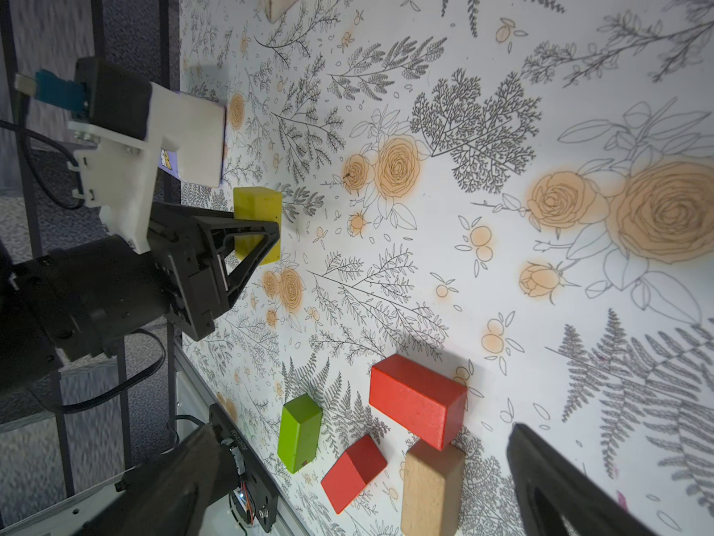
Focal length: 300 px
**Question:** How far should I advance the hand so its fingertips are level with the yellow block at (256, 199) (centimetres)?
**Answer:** roughly 18.0 cm

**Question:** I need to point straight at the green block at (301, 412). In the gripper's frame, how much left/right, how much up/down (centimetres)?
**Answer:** left 5.8 cm / down 16.5 cm

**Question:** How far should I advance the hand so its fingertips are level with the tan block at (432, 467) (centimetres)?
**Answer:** roughly 5.5 cm

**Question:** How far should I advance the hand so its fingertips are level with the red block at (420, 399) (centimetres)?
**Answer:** roughly 7.2 cm

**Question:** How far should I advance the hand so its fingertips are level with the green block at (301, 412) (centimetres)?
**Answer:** roughly 14.7 cm

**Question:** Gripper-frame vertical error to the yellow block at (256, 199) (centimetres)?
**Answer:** up 2.6 cm

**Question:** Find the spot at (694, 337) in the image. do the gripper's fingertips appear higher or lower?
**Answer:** lower

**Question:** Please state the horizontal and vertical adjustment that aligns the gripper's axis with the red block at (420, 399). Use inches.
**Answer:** right 1.5 in / down 2.5 in

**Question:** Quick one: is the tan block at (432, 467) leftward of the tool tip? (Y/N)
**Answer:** N

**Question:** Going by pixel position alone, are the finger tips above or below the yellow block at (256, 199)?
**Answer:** below

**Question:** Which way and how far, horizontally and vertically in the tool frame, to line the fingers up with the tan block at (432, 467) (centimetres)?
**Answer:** right 4.6 cm / down 10.1 cm

